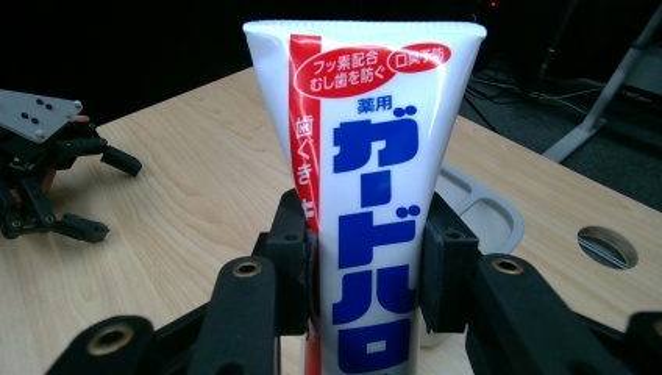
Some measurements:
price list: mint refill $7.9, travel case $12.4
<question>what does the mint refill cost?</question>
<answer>$7.9</answer>
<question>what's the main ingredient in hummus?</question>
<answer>chickpeas</answer>
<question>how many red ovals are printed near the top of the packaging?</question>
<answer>there are two red ovals.</answer>
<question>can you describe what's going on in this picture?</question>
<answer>a black gripper is holding up a white tube with big blue japanese lettering and red accents. behind it is a light wood table with a pale tray on it, and part of another black and grey robotic device is at the left. the background is mostly dark.</answer>
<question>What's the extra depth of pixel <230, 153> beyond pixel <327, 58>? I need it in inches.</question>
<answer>approximately 14.0 inches</answer>
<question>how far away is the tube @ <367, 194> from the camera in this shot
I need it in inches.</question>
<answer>approximately 3.0 inches</answer>
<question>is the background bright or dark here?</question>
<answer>mostly dark</answer>
